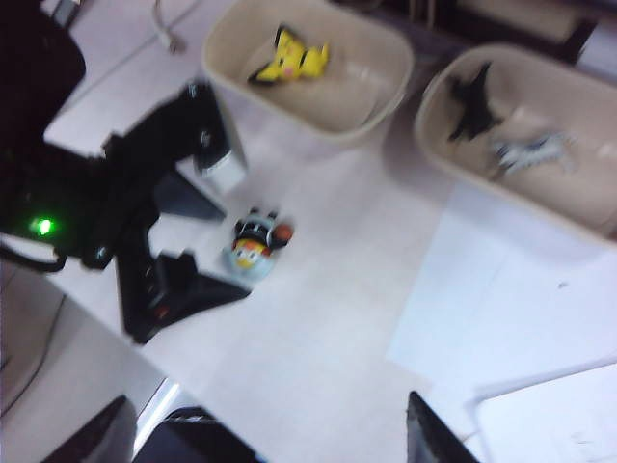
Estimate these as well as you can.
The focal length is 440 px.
1. State the distance between the gripper fingertips and the yellow doll. Measure in m. A rough figure will do.
0.36 m
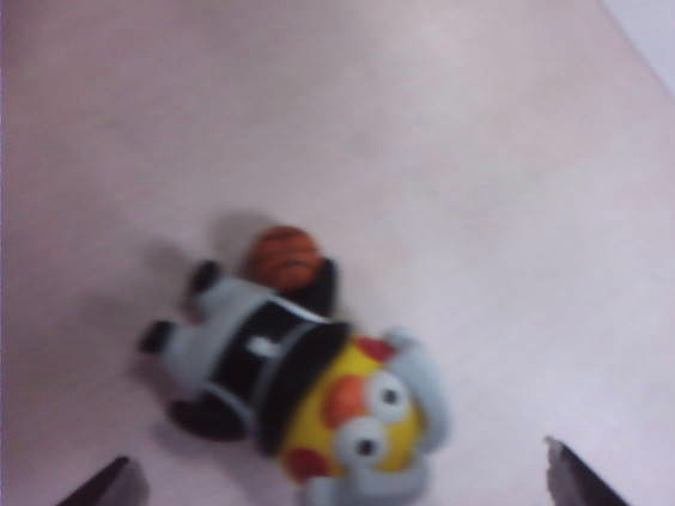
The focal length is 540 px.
2. State the distance between the gripper fingertips and the orange ball. Measure in m. A rough figure will do.
0.04 m
